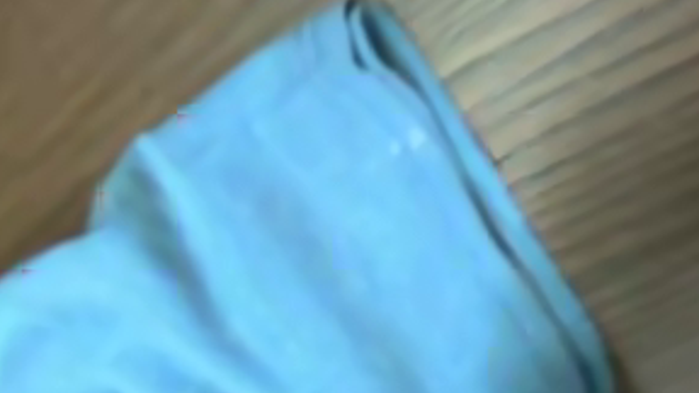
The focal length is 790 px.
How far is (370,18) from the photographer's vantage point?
0.23 m

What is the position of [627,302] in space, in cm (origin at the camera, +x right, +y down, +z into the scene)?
(7.8, 3.0, 22.2)

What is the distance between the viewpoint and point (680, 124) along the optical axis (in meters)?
0.21

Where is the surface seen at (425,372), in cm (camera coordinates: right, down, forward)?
(2.4, 5.5, 24.2)

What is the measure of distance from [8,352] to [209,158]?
11.6 cm

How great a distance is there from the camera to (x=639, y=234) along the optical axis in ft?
0.71

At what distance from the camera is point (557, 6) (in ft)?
0.69

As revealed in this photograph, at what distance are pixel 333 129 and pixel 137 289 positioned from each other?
91 mm

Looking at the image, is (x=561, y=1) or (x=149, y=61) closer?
(x=561, y=1)

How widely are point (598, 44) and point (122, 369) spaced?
18.9 cm

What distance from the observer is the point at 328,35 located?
0.23 m

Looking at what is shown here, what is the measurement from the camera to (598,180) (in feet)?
0.71

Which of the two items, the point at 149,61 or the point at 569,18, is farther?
the point at 149,61

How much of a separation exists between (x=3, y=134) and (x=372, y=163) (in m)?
0.13

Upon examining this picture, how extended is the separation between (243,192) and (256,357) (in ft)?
0.18

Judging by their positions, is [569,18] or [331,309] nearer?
[569,18]

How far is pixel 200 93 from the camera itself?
246 mm

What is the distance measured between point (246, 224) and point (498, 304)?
8.2 centimetres

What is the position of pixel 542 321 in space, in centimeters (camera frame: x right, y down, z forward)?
(5.6, 3.6, 22.9)

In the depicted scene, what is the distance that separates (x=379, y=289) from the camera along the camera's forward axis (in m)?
0.24

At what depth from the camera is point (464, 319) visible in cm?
23.5
